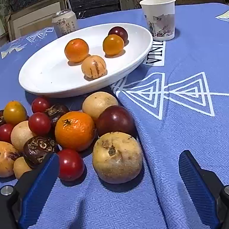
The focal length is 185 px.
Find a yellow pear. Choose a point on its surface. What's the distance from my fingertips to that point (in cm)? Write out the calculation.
Where the fingertips would meet: at (121, 155), depth ≈ 12.9 cm
Yellow pear: at (117, 157), depth ≈ 14.4 cm
Forward = object depth − fingertip depth = 14.4 − 12.9 = 1.5 cm
Right of the fingertips ≈ -0.3 cm
Down from the fingertips ≈ 0.6 cm
Straight-line distance = √(forward² + right² + down²) = √(1.5² + (-0.3)² + 0.6²) = 1.6 cm
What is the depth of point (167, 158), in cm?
15.9
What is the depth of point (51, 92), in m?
0.232
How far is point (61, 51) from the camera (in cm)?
39.3
